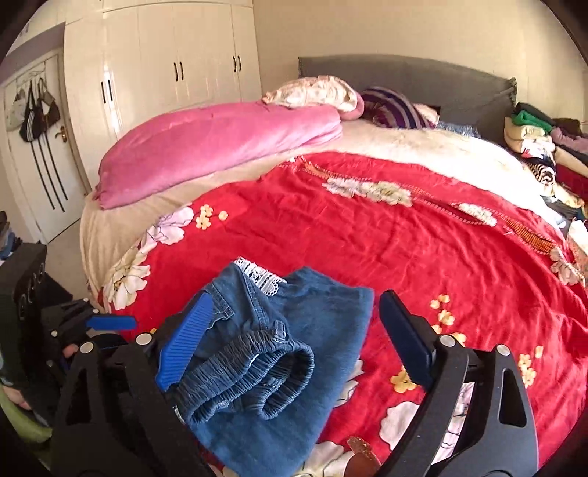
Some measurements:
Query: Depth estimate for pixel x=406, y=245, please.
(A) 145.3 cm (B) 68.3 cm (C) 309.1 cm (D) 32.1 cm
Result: D
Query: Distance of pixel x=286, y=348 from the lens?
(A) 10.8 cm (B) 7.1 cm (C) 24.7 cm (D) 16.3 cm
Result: D
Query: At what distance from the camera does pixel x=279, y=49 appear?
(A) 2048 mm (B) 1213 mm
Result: A
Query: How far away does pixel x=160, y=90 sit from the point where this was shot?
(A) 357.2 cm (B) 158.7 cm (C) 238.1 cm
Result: B
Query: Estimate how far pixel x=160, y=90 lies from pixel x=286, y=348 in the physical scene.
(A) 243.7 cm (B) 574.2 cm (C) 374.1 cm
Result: A
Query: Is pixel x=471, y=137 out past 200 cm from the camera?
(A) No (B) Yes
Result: A
